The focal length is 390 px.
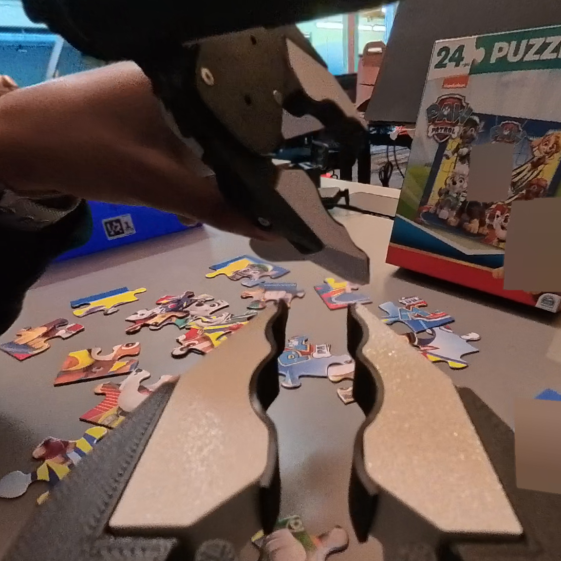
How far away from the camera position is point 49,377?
0.320 meters

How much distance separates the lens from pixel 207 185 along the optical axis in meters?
0.205

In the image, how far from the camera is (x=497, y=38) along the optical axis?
35.3cm

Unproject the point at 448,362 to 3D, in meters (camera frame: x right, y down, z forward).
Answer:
(0.129, 0.065, 0.280)

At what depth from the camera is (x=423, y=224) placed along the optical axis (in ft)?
1.331

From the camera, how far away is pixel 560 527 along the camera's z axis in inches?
2.10

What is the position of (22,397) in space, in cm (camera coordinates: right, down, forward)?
(-18.8, 9.1, 29.9)

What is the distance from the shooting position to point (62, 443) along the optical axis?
0.248 m

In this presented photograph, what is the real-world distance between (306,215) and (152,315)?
249mm

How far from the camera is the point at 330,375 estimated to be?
0.281m

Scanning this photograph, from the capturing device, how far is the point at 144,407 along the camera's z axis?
3.40 inches

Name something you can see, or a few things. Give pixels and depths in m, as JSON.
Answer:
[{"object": "puzzle box", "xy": [534, 157], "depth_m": 0.328}, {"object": "blue bin", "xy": [134, 221], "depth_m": 0.620}]
